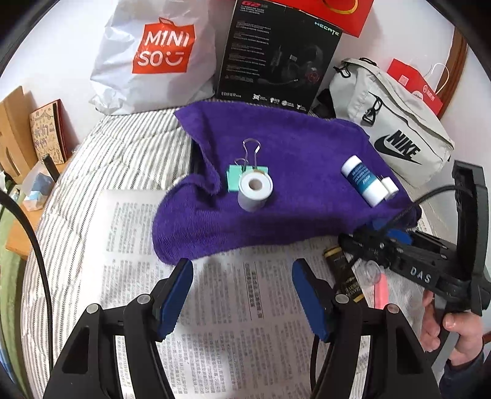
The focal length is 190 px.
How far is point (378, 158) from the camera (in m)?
0.276
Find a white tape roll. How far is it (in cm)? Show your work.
Position in the image: (254, 183)
Opposite edges: (239, 190), (272, 192)
Size in the image = sqrt((272 - 239)^2 + (192 - 190)^2) = 33 px
Real size: about 2.8 cm
Depth = focal length * real size / size in the image = 190 * 2.8 / 33 = 16.1 cm
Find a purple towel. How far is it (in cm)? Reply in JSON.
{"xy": [200, 219], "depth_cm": 13.1}
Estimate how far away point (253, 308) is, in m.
0.136
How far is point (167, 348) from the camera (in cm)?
10.3
